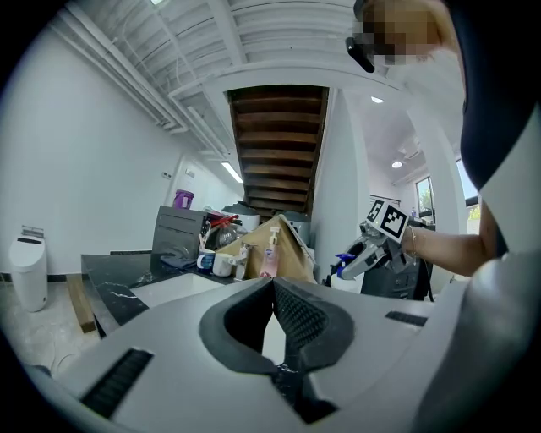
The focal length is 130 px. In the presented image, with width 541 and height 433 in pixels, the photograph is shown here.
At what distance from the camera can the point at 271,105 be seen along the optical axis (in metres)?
1.338

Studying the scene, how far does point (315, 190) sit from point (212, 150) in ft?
7.735

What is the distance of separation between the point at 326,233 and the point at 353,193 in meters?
0.677

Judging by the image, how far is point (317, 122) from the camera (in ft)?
4.454

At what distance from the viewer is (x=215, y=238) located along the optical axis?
33.10 inches

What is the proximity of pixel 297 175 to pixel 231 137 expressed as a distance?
1.366 meters

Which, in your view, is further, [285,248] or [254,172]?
[254,172]

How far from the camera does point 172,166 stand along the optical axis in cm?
194.7

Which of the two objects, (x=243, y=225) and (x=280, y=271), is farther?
(x=243, y=225)

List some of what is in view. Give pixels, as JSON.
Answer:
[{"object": "bottle", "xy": [340, 283]}]

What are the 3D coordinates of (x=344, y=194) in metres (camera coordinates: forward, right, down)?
(0.984, 0.620, -0.191)

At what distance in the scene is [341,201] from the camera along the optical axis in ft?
3.389

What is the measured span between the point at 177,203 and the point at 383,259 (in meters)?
1.245

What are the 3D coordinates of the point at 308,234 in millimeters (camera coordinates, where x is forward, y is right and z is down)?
(1591, 477, 232)

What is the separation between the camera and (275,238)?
0.513 meters

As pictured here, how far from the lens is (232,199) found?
4.199m

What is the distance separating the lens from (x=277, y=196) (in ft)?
7.996

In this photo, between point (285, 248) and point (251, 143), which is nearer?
point (285, 248)
